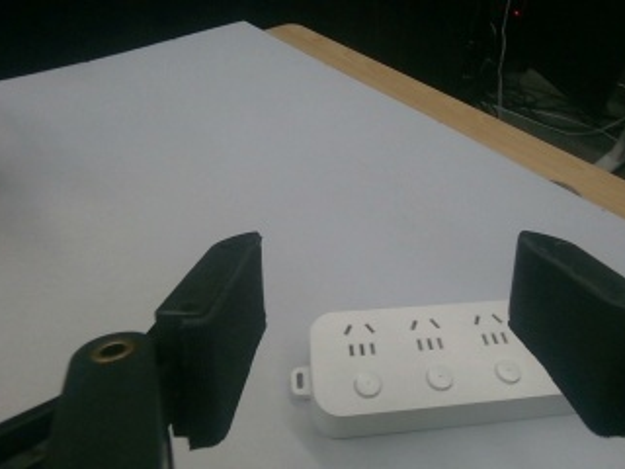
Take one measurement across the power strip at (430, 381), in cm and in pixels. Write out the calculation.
Physical span ≈ 7.0 cm
Edges: (423, 308), (435, 426)
Apparent span = √((435 - 423)² + (426 - 308)²) = 119 px
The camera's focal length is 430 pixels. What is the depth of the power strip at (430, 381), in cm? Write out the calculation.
Distance from the camera = focal length · physical span / apparent span = 430 · 7.0 / 119 = 25.3 cm
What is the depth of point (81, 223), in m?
0.350
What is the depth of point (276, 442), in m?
0.242
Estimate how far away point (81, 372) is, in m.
0.061
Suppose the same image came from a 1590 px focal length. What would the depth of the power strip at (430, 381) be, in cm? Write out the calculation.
Distance from the camera = focal length · physical span / apparent span = 1590 · 7.0 / 119 = 93.5 cm
